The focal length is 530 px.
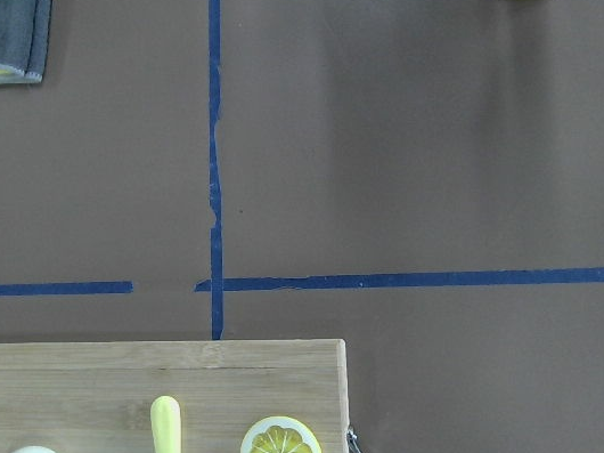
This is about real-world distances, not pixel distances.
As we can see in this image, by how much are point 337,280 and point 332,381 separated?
7.4 cm

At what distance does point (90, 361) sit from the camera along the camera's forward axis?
0.413 meters

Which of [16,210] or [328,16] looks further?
[16,210]

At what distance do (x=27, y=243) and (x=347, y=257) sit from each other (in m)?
0.276

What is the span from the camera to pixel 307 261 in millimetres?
402

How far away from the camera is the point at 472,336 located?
374 millimetres

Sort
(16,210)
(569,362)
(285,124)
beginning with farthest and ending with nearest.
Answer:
(16,210) → (285,124) → (569,362)

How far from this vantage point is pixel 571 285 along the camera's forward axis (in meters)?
0.365

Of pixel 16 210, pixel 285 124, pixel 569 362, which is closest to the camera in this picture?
pixel 569 362

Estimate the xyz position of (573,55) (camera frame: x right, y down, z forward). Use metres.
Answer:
(0.193, -0.122, 0.378)

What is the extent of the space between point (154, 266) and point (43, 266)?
0.334 feet

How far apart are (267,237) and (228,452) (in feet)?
0.530

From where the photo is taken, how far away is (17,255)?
45.3cm

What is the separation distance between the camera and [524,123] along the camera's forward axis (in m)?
0.380

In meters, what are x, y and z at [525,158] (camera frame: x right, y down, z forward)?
(0.160, -0.049, 0.378)

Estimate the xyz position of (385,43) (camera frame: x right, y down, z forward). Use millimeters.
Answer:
(64, -139, 405)

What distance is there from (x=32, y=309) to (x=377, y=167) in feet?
1.025

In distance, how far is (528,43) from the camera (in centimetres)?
38.5

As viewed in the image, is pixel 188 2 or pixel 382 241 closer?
pixel 382 241

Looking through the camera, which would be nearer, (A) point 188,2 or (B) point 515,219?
(B) point 515,219

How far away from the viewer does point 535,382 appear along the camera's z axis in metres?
0.364

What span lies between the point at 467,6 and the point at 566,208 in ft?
0.541

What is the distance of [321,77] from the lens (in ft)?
1.354
